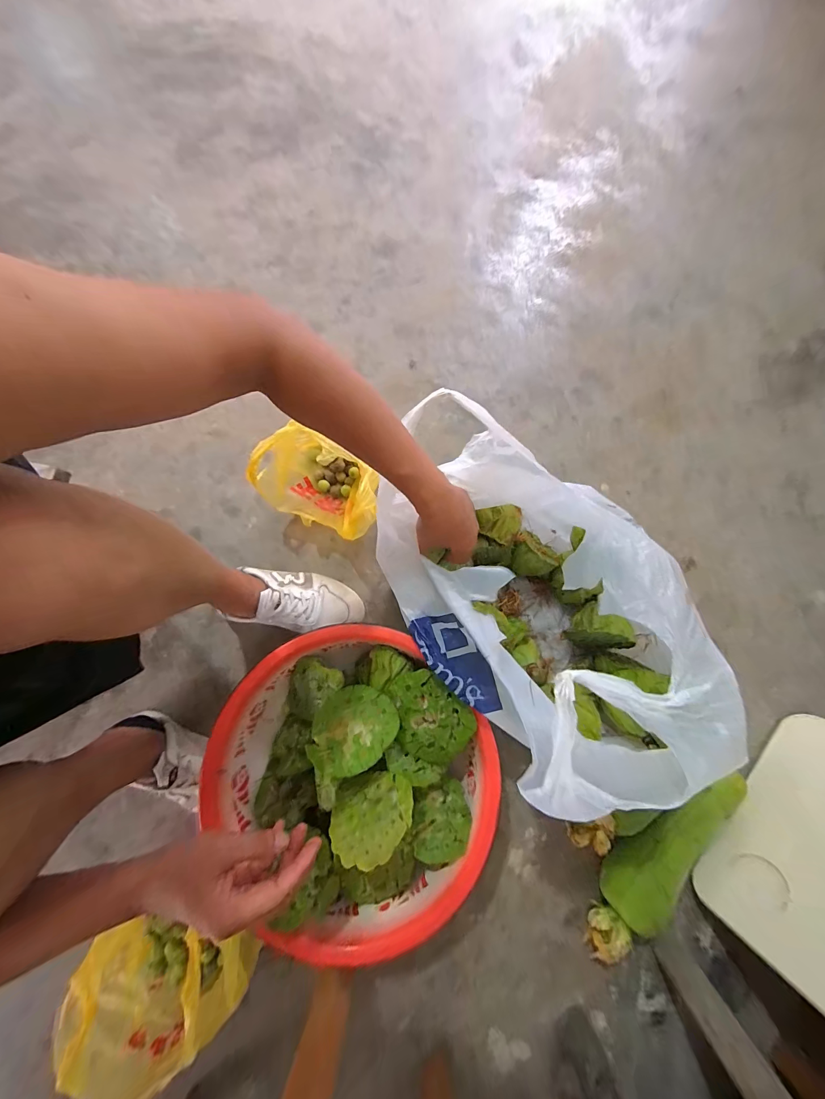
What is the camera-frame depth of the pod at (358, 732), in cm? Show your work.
Edge pixels: (383, 693), (325, 773)
Real size across the line of sight: about 12.1 cm
Apparent size = sqrt((383 - 325)^2 + (773 - 693)^2) = 99 px
Focal length: about 350 px
Distance = focal length * real size / apparent size = 350 * 12.1 / 99 = 42.8 cm
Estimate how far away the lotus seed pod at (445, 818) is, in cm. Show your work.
Edge pixels: (446, 778), (446, 866)
Real size across the line of sight: about 11.0 cm
Apparent size = 866 - 778 = 88 px
Distance = focal length * real size / apparent size = 350 * 11.0 / 88 = 43.8 cm
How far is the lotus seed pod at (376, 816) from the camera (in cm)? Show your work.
Edge pixels: (371, 771), (371, 872)
Real size across the line of sight: about 11.1 cm
Apparent size = 872 - 771 = 101 px
Distance = focal length * real size / apparent size = 350 * 11.1 / 101 = 38.5 cm
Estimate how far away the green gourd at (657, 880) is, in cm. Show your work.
Edge pixels: (722, 779), (609, 965)
Real size across the line of sight: about 27.7 cm
Apparent size = sqrt((722 - 609)^2 + (965 - 779)^2) = 218 px
Distance = focal length * real size / apparent size = 350 * 27.7 / 218 = 44.5 cm
